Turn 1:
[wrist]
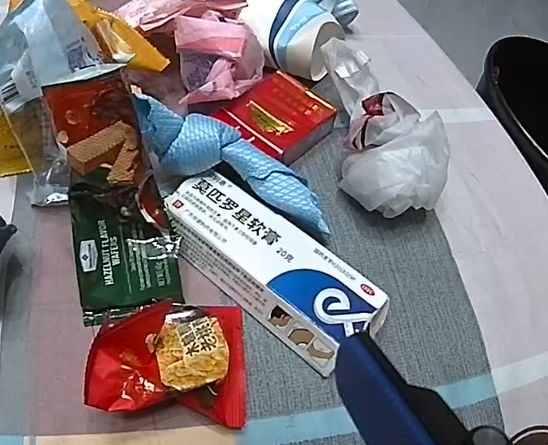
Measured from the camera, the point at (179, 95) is 35 centimetres away.
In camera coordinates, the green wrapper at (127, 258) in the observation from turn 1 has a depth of 25 centimetres.
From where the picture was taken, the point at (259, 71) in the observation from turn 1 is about 33 centimetres away.
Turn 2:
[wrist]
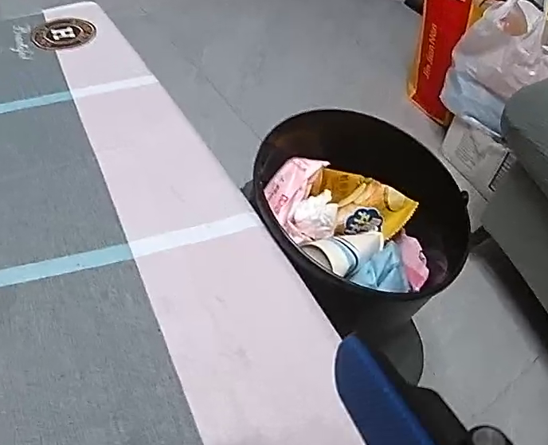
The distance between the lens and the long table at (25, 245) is 34 centimetres.
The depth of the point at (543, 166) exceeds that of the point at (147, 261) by 35 centimetres.
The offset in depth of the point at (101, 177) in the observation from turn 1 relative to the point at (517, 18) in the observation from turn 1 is -119 centimetres.
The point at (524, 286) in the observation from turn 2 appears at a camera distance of 101 centimetres.
